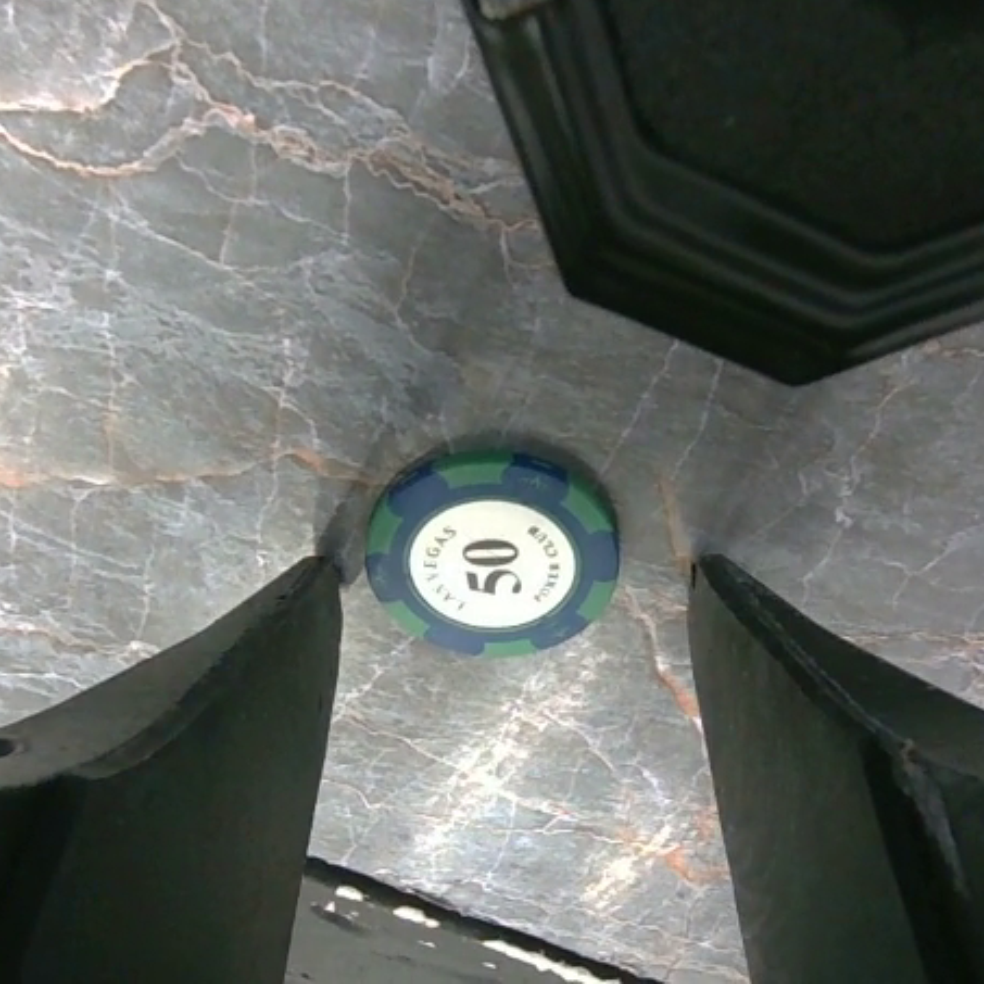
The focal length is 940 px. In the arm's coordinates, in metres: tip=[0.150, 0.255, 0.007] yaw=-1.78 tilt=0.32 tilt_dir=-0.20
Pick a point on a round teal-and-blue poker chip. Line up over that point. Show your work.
Round teal-and-blue poker chip: pixel (492, 528)
Spot straight below the gripper: (513, 571)
Offset right in the picture ≈ -0.003 m
Offset up in the picture ≈ 0.010 m
Picture right, in the arm's axes = (cos(yaw), sin(yaw)) = (cos(-1.78), sin(-1.78)) = (-0.208, -0.978)
Picture up, in the arm's axes = (-sin(yaw), cos(yaw)) = (0.978, -0.208)
Move = offset right × picture right + offset up × picture up = -0.003 × (-0.208, -0.978) + 0.010 × (0.978, -0.208) = (0.010, 0.001) m
New position = tip + move = (0.150, 0.255) + (0.010, 0.001) = (0.160, 0.256) m
Distance to move = √(0.010² + 0.001²) = 0.010 m
Lined up before moving (within 0.02 m)? 0.010 < 0.02, so yes
